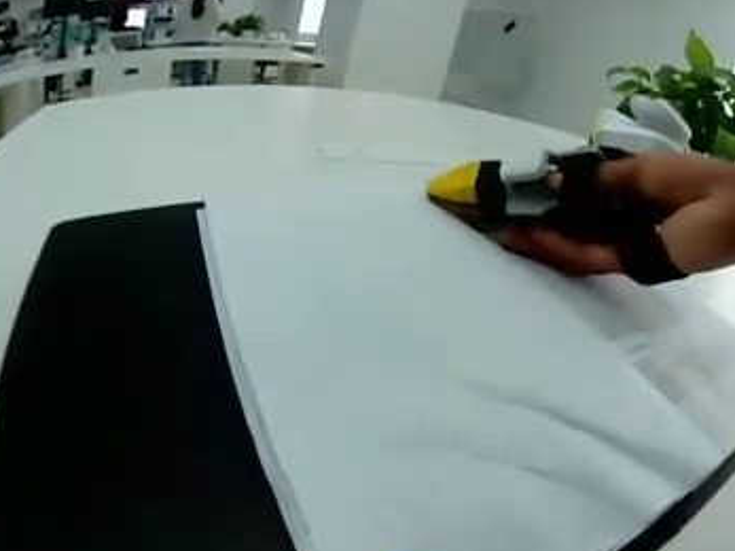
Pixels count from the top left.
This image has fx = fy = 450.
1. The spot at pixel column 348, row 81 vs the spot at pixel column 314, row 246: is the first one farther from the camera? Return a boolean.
True
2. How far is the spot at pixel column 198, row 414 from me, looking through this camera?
15.1 cm.
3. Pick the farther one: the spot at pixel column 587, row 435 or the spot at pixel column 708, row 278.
The spot at pixel column 708, row 278.
